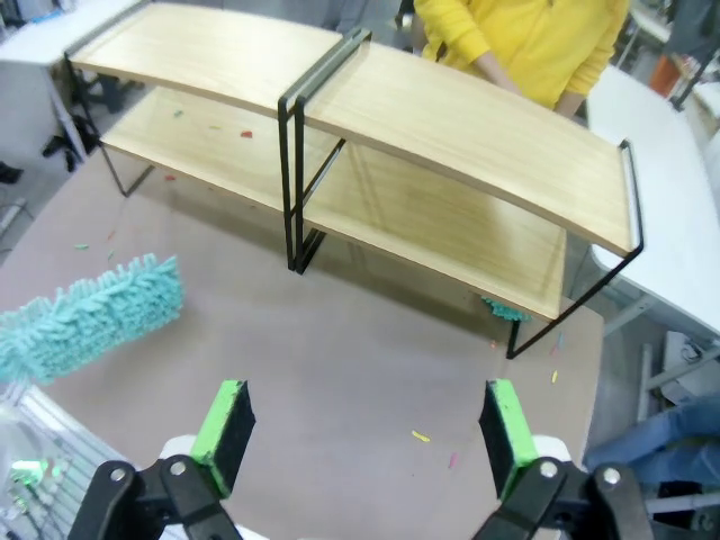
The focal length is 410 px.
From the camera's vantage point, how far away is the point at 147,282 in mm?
477

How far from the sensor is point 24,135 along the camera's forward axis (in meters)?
1.715

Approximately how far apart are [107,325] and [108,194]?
1.459 ft

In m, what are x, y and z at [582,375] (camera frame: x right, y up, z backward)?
(0.417, -0.182, -0.670)

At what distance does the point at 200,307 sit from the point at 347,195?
12.15 inches

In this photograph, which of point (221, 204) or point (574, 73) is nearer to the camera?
point (221, 204)

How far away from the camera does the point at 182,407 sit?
56.6 cm

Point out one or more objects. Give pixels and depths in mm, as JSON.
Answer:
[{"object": "shelves", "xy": [450, 125], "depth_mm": 424}]

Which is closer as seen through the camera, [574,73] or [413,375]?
[413,375]

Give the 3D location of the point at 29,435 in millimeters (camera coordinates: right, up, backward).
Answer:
(-678, -323, -583)

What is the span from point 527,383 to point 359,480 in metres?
0.332

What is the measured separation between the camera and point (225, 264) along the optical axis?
2.266 ft

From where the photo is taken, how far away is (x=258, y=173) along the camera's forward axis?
1.947ft

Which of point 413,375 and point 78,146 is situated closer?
point 413,375

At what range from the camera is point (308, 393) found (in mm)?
606

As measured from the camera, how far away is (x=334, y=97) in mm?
423

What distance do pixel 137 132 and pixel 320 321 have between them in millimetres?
469

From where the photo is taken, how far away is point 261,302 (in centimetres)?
66.7
